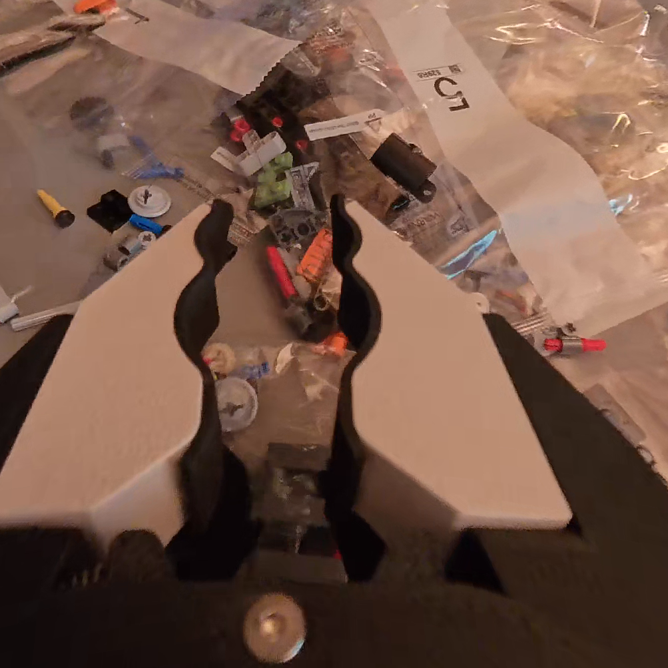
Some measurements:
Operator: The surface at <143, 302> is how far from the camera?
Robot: about 3.6 inches
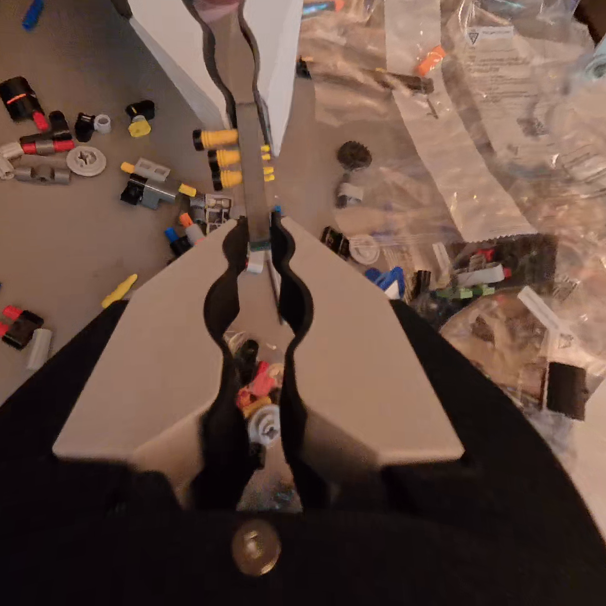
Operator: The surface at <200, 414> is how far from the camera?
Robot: about 2.7 inches
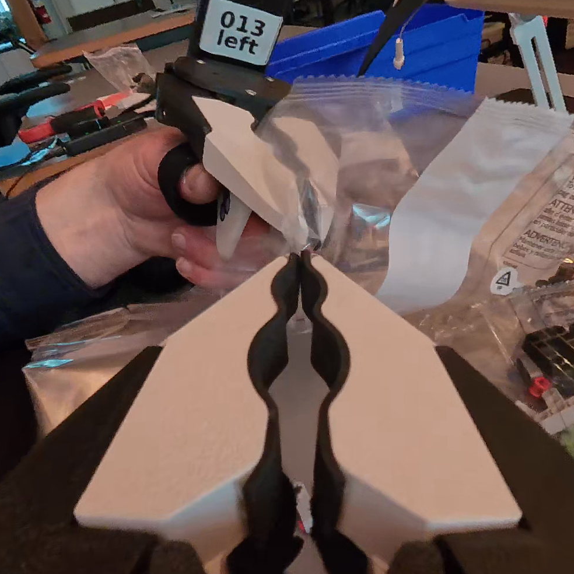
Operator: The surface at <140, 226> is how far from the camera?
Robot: about 11.7 inches
